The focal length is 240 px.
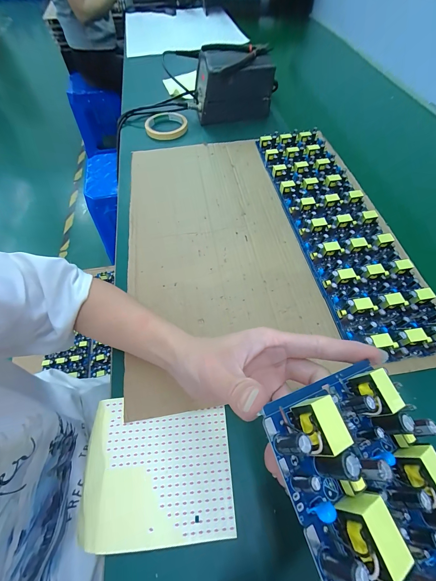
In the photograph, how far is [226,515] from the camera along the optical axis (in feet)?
0.716

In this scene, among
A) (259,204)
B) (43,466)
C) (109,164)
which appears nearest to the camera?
(43,466)

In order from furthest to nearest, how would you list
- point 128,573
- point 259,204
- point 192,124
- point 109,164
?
point 109,164 → point 192,124 → point 259,204 → point 128,573

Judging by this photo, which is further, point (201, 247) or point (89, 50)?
point (89, 50)

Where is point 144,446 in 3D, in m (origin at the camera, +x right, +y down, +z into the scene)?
(-0.076, 0.162, 0.245)

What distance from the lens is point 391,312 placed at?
0.977ft

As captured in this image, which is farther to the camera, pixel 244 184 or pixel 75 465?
pixel 244 184

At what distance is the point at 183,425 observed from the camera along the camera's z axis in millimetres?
254

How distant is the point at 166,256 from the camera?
36.7 centimetres

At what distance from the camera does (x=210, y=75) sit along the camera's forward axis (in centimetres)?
48.3

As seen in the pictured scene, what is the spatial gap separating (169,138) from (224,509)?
63.3cm

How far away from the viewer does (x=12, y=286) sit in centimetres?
23.4

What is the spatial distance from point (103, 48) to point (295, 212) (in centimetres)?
147.9

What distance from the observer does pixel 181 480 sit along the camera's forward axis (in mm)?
231

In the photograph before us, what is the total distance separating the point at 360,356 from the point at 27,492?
14.09 inches

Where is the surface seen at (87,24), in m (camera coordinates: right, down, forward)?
(-0.573, -1.169, 1.037)

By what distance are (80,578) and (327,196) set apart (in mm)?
623

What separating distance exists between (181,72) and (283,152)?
1.474 ft

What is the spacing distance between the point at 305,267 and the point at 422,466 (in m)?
0.260

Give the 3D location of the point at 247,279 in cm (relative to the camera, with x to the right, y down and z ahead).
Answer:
(4.2, -1.6, 34.1)

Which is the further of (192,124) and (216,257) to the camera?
(192,124)

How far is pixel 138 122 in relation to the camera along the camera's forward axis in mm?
558

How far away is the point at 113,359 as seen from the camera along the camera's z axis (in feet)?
0.986
